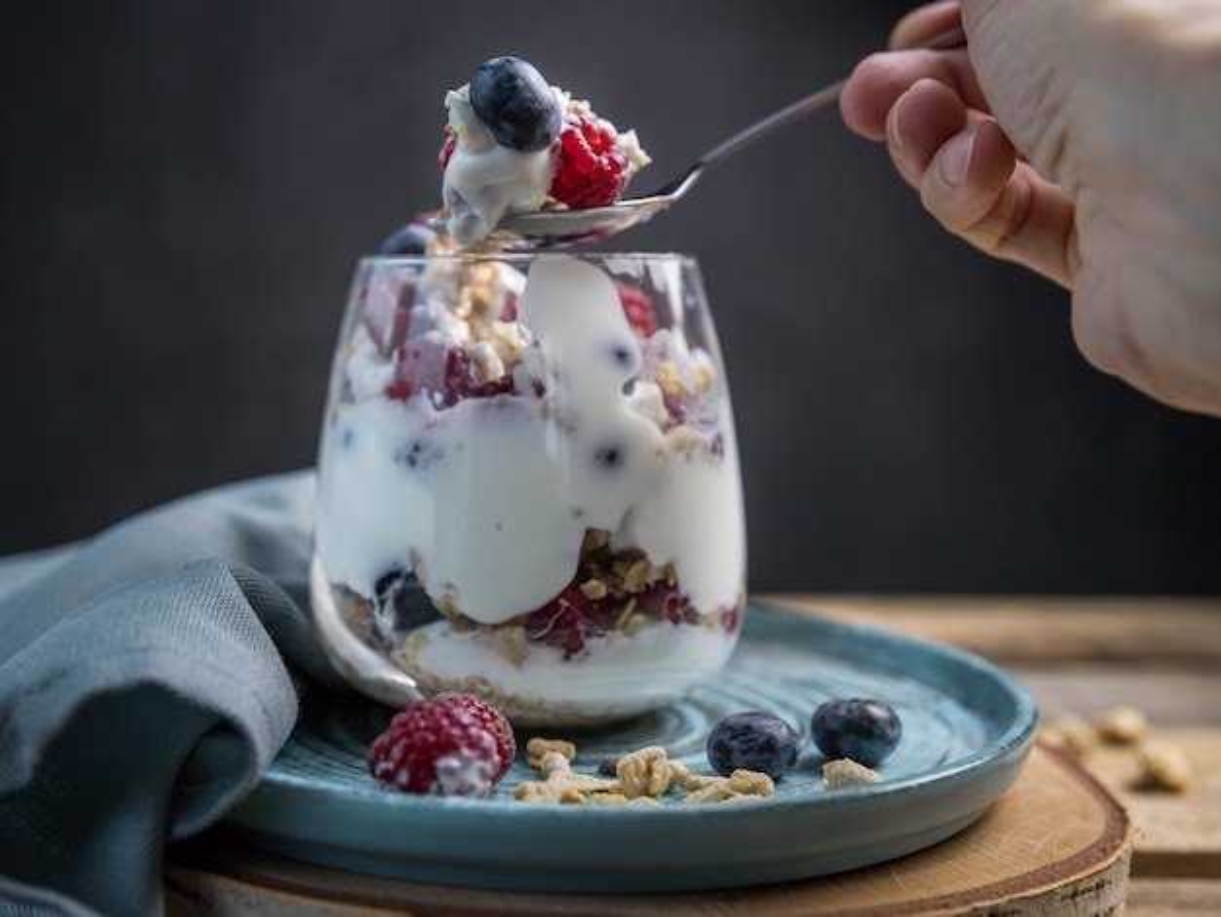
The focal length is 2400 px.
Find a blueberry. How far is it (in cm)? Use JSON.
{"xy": [753, 744], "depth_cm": 42.3}
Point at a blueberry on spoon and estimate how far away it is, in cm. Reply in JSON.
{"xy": [515, 104], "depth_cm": 41.6}
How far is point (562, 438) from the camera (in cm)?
43.2
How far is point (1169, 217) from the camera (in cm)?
40.5
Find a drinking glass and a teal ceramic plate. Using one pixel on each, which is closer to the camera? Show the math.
Drinking glass: pixel (529, 486), depth ≈ 43.1 cm
Teal ceramic plate: pixel (675, 834), depth ≈ 37.5 cm
Depths: 37.5 < 43.1
Answer: teal ceramic plate
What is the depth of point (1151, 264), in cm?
41.5
